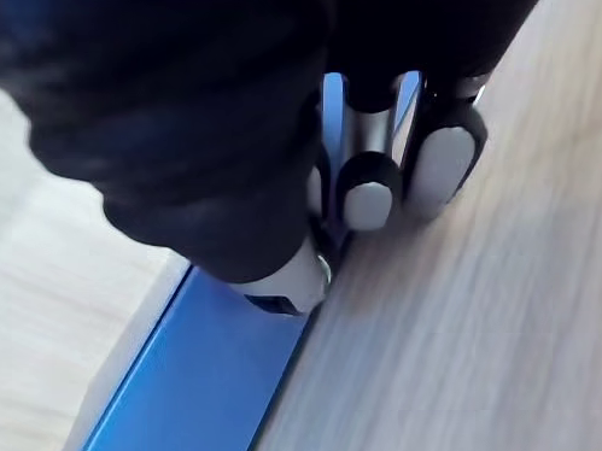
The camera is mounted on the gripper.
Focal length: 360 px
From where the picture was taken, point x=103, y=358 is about 301 millimetres away.
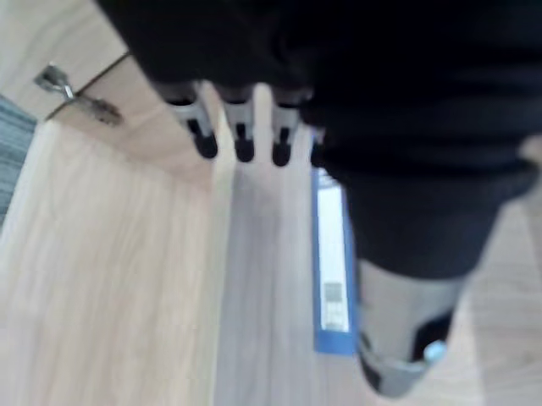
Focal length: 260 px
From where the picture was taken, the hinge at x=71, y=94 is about 335 millimetres away.
